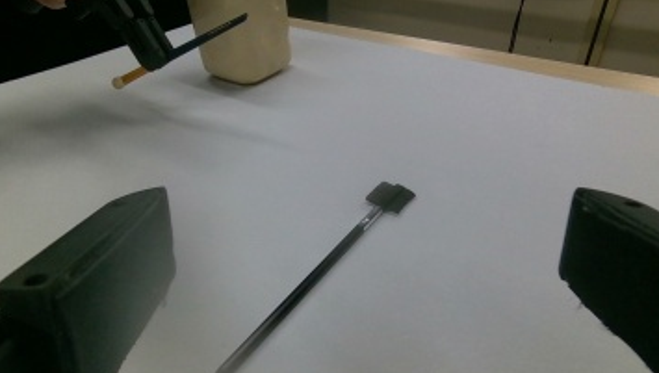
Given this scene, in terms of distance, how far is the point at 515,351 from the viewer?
7.15 inches

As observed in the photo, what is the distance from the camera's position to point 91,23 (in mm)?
819

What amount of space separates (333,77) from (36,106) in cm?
32.6

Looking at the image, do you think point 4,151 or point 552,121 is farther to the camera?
point 4,151

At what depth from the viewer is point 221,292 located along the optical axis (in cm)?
22.0

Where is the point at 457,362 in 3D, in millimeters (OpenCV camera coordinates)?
(57, 78, 180)

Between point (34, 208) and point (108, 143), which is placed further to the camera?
point (108, 143)

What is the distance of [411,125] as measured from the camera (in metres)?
0.349

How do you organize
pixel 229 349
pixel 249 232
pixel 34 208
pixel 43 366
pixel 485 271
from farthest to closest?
pixel 34 208 → pixel 249 232 → pixel 485 271 → pixel 229 349 → pixel 43 366

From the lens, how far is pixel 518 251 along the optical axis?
228 millimetres

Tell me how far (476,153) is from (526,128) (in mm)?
59

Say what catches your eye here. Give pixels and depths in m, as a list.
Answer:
- brush (206, 38): 0.361 m

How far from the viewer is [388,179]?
290 mm

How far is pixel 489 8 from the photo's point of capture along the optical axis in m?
1.384

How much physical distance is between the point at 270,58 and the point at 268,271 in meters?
0.280

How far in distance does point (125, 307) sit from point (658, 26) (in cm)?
157.8

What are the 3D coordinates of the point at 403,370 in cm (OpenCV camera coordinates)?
(3.3, 8.0, 17.9)

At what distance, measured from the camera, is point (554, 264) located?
0.218 m
